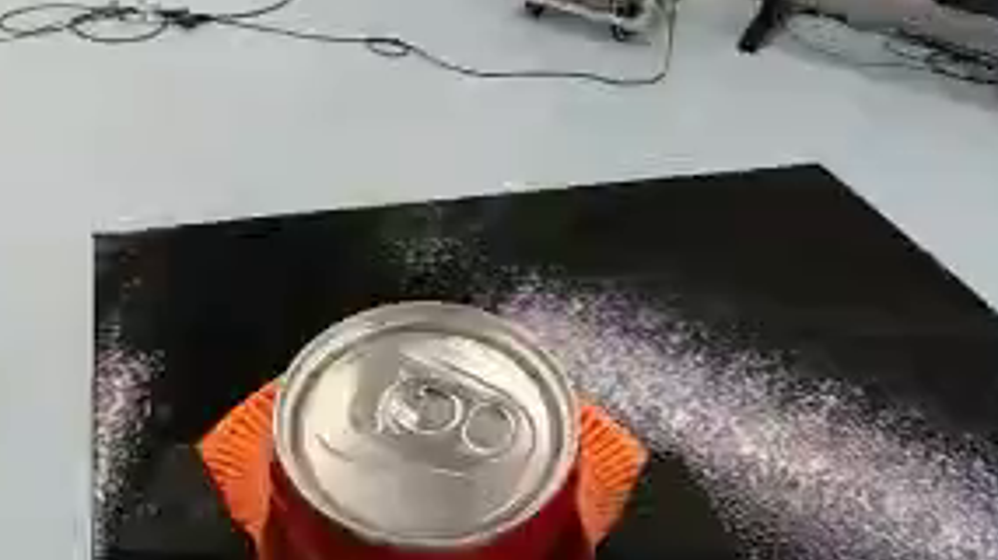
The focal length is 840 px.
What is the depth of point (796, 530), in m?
0.34
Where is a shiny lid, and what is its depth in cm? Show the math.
Pixel: (425, 421)
Edges: (274, 425), (576, 425)
Span in the image = 576 - 274 = 302 px
Actual span ≈ 6.0 cm
Depth = focal length * actual span / span in the image = 840 * 6.0 / 302 = 16.7 cm
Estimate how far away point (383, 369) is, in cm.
17.6
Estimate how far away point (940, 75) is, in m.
2.92
